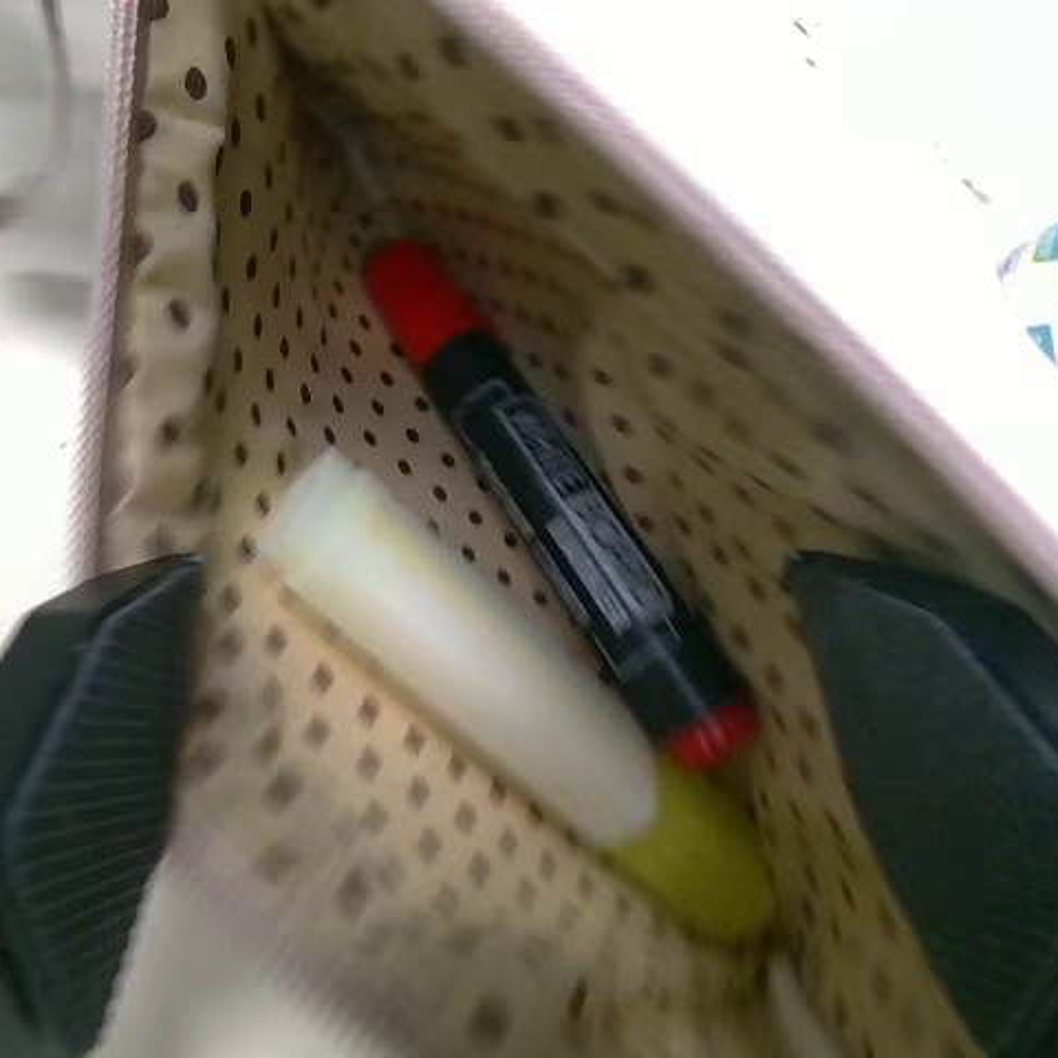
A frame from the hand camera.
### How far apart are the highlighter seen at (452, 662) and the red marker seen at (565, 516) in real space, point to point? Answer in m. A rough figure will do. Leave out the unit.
0.03

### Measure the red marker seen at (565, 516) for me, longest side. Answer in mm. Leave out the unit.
99

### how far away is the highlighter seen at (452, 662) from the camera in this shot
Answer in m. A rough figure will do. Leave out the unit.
0.13

